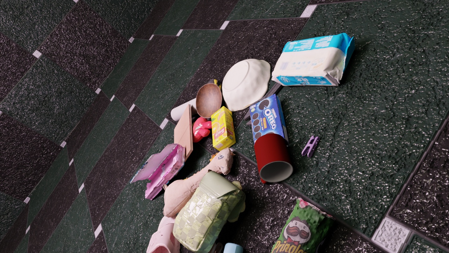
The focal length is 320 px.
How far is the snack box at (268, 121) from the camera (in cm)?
81.0
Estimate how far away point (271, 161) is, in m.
0.69
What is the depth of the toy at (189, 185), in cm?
91.9
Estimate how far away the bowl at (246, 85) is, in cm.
99.8
